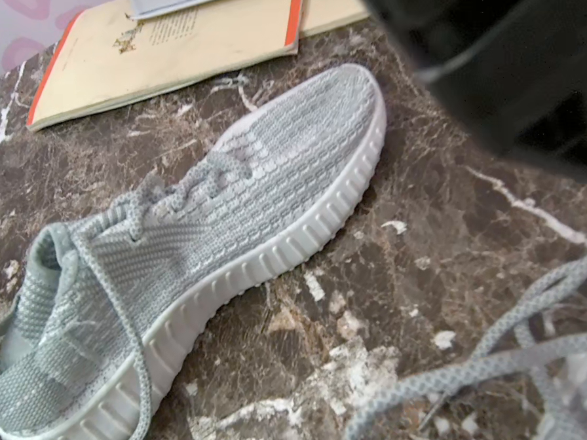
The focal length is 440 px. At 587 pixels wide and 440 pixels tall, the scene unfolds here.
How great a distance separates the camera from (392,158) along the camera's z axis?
0.253 metres

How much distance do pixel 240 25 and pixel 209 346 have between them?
0.811 feet

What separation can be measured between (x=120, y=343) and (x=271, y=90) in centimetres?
20.2

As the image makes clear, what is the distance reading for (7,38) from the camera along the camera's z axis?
53.7cm

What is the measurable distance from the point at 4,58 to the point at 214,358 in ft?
1.674

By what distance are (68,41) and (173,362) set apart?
14.96 inches

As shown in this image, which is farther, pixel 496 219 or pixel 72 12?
pixel 72 12

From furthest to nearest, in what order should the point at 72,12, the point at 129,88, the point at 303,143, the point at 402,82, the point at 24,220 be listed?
1. the point at 72,12
2. the point at 129,88
3. the point at 24,220
4. the point at 402,82
5. the point at 303,143

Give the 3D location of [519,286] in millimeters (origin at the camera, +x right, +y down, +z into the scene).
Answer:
(99, 28, 190)

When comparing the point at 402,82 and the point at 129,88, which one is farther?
the point at 129,88

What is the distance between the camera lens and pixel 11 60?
552 mm

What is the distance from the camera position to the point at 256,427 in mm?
193

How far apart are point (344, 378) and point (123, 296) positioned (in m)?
0.102

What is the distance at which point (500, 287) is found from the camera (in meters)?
0.192

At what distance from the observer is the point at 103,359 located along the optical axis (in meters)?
0.185

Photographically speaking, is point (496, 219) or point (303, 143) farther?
point (303, 143)

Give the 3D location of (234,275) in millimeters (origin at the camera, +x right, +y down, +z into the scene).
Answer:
(-29, 26, 212)

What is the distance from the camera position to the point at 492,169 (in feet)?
0.743

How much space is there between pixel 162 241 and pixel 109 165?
17.3 cm

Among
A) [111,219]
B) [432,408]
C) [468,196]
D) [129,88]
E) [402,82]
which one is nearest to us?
[432,408]

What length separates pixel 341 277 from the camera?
0.726 ft

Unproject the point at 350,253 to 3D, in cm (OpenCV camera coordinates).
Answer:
(2.9, 1.7, 22.7)

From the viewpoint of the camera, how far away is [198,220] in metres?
0.209
